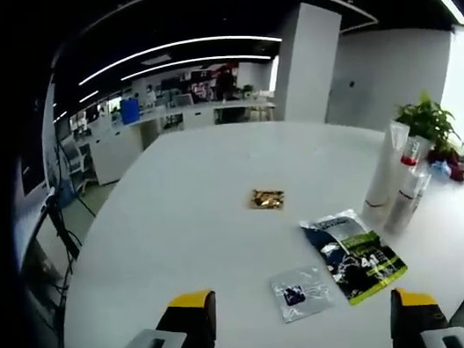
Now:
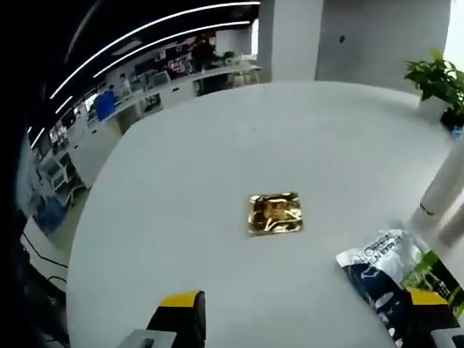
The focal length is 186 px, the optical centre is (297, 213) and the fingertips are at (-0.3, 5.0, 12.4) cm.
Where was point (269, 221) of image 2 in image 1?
[262, 203]
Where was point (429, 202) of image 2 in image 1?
[370, 197]
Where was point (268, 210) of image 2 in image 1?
[263, 197]
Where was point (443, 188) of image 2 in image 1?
[376, 185]
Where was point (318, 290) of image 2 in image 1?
[284, 237]
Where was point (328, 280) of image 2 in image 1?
[291, 233]
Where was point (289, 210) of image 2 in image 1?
[276, 199]
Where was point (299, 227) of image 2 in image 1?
[281, 207]
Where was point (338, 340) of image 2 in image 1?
[290, 266]
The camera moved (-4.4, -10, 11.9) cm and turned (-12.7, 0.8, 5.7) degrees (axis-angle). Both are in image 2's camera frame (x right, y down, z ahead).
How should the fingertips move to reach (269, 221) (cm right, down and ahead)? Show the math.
Match in image 1: (262, 203)
Lens distortion: small
Without the rotation = (262, 203) rotated by (12.7, -0.8, -5.7) degrees = (255, 164)
Shift in y = 164 - 221 = -57 px
Pixels from centre = 164 - 213 = -49 px
Depth = (focal length * move down - pixels from centre * move ahead) / shift = (186 * (-10) - (-49) * 11.9) / (-57) = (-1860 - (-583.1)) / (-57) = -1276.9 / (-57) = 22.4 cm
Right of the camera = (x - centre x) * depth / focal length = (269 - 297) * 22.4 / 186 = -3.4 cm
Down from the camera = (y - centre y) * depth / focal length = (221 - 213) * 22.4 / 186 = 1.0 cm
Offset = (right, down, depth) - fingertips = (-3.4, 1.0, 22.4) - (-0.3, 5.0, 12.4) = (-3.1, -4.0, 10.0) cm
Between the fingers? no
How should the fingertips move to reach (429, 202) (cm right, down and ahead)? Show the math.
Match in image 1: (370, 197)
Lens distortion: too large to triangulate
Depth by eye: about 19.1 cm
Right of the camera: about 16.5 cm
Down from the camera: about -1.4 cm
Offset = (right, down, depth) - fingertips = (16.5, -1.4, 19.1) - (-0.3, 5.0, 12.4) = (16.8, -6.4, 6.7) cm
Between the fingers? no
